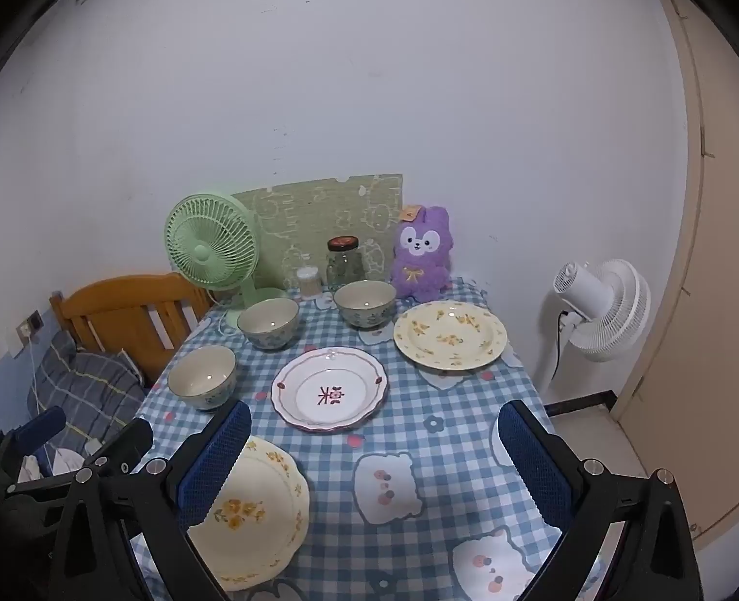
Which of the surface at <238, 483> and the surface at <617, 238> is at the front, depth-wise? surface at <238, 483>
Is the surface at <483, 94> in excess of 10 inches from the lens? Yes
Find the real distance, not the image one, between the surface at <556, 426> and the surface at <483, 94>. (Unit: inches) 51.1
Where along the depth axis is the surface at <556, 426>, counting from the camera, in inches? 41.7
